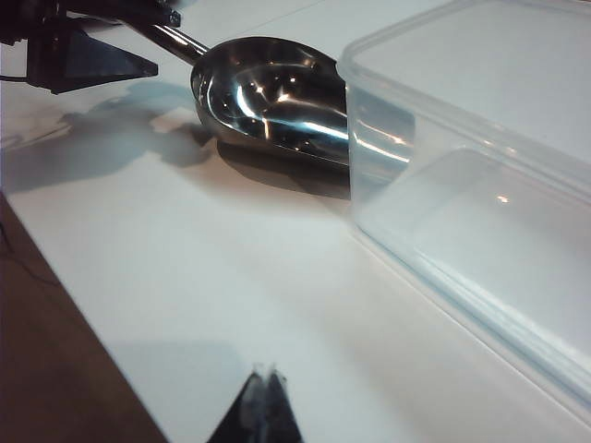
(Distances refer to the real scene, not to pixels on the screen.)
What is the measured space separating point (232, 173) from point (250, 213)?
4.9 cm

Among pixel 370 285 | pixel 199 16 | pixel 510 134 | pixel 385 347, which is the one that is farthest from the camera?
pixel 199 16

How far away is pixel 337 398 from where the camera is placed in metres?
0.186

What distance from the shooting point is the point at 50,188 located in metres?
0.311

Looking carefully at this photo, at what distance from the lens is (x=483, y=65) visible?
265mm

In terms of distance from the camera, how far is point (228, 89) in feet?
1.023

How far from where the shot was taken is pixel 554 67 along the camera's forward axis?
0.247 metres

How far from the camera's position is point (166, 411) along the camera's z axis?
0.187 meters

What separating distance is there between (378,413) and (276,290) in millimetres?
81

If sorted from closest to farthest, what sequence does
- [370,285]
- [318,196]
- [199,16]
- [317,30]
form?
[370,285] → [318,196] → [317,30] → [199,16]

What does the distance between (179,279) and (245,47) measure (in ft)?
0.623

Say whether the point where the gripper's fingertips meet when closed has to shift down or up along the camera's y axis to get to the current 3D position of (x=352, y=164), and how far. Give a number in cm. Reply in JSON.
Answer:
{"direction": "up", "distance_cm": 6.8}

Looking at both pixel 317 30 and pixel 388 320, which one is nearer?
pixel 388 320

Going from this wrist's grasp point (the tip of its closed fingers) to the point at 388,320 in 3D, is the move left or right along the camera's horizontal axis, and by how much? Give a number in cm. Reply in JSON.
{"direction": "right", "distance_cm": 5.3}

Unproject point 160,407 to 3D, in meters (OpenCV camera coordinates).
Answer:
(-0.063, 0.084, 0.189)

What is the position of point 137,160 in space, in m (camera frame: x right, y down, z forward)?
(-0.128, -0.047, 0.329)

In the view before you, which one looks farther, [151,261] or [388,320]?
[151,261]

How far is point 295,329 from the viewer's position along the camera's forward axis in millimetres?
212

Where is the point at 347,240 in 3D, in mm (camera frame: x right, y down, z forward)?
(28, 12, 252)

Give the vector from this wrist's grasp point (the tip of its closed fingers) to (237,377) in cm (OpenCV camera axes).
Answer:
(-2.0, 3.6, 10.0)

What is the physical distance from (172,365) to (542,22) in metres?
0.270

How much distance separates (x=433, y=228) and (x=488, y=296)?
2.08 inches

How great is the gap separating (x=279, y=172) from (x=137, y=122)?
154mm

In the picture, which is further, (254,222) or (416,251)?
(254,222)

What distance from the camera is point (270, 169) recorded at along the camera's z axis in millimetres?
309

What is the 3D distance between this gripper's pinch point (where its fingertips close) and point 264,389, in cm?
10.3

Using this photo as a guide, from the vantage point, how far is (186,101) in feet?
1.295
